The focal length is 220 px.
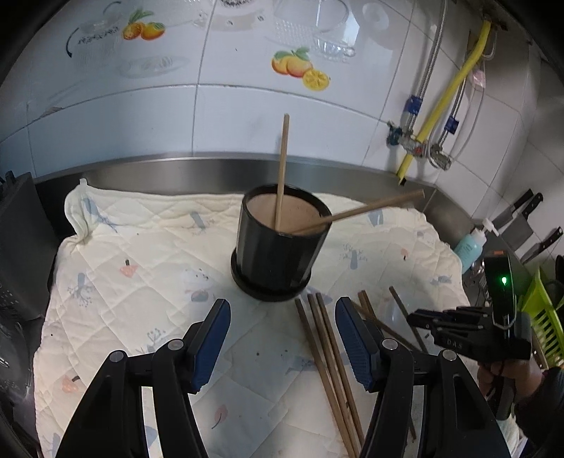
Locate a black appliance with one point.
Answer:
(21, 226)

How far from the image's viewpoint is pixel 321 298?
292mm

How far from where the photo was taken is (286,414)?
17.3cm

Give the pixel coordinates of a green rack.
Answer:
[543,310]

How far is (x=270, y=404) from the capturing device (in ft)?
0.59

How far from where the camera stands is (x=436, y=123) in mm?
339

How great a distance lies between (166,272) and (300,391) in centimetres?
22.4

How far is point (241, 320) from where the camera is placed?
0.24 meters

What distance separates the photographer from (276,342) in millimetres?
234

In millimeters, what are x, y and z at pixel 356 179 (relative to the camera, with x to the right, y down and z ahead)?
(149, -132, 408)

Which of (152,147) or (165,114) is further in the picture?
(152,147)

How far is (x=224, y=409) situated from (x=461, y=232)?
2.158 feet

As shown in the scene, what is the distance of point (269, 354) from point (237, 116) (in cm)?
32.5

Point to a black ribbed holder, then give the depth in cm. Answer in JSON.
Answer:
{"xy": [275, 254], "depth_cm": 22.2}

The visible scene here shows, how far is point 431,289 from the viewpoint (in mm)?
351

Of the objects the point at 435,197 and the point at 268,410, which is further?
the point at 435,197

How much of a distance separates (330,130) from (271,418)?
1.402 feet

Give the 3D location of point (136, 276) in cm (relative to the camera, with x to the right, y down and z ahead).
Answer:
(-19.7, 4.3, 24.5)

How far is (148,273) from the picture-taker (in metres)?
0.26

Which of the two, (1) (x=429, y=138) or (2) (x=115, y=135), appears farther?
(1) (x=429, y=138)
